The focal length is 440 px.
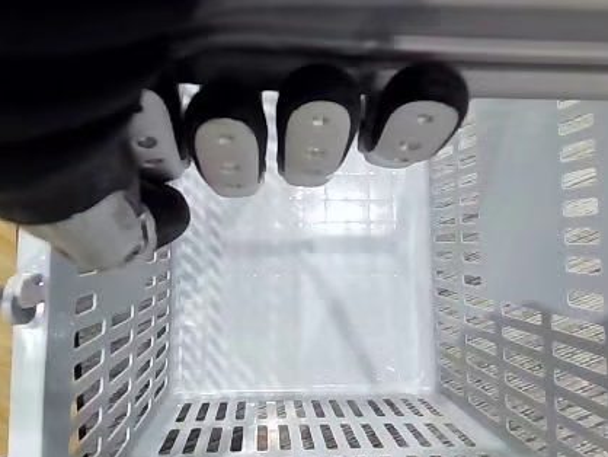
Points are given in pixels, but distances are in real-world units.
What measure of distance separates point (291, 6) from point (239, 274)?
1.017ft

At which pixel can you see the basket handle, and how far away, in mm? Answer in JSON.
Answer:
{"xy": [444, 2], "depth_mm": 76}

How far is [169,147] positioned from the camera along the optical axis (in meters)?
0.091

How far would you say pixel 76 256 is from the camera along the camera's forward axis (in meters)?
0.091

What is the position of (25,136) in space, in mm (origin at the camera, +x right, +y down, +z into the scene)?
(-38, -13, 55)

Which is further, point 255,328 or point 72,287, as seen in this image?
point 255,328

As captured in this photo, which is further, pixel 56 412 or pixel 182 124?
pixel 56 412

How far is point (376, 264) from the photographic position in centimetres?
38.6

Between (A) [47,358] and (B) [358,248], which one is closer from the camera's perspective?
(A) [47,358]

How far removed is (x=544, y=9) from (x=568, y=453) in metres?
0.233

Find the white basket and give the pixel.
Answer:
(517, 271)

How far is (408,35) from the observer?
0.080m

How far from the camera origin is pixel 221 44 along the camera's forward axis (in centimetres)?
7.8

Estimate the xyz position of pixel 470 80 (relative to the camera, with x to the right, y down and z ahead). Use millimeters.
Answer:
(33, -30, 92)

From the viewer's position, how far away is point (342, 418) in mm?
316

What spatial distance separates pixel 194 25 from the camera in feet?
0.237

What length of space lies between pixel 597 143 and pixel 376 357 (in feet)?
0.757

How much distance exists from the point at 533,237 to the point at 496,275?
0.036 meters

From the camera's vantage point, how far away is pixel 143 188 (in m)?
0.097
